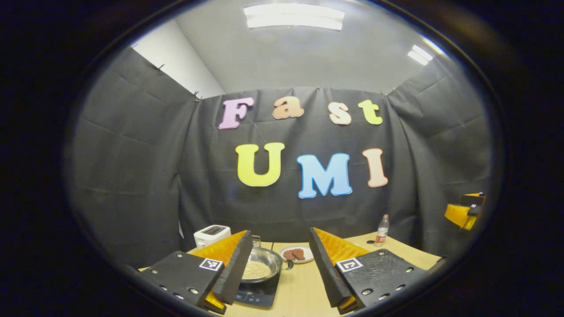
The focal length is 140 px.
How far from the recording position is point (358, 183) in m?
0.932

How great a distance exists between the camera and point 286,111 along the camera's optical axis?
3.705 feet

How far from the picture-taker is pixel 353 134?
104.8 centimetres

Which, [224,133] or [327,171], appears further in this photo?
[224,133]

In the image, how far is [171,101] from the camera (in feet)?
2.869

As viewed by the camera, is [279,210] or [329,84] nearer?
[279,210]

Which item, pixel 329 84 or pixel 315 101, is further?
pixel 329 84

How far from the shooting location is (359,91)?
1254 mm

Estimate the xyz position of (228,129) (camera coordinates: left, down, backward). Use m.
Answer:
(0.448, -0.309, -1.099)

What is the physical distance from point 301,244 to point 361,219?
493 millimetres

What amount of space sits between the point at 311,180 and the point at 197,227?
997mm

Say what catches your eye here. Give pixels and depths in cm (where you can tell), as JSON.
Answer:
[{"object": "white toaster", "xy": [211, 235], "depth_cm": 57.0}, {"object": "black induction cooktop", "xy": [257, 294]}, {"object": "steel pot", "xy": [262, 263], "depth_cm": 48.2}]

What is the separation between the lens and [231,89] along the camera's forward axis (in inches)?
102.37

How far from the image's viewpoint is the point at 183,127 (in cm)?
105.4

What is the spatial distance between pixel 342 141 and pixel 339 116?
28.3 centimetres

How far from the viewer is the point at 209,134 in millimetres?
1086

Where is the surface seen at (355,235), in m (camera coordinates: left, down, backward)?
(-0.556, 0.637, -0.821)

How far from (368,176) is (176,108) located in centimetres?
179.0
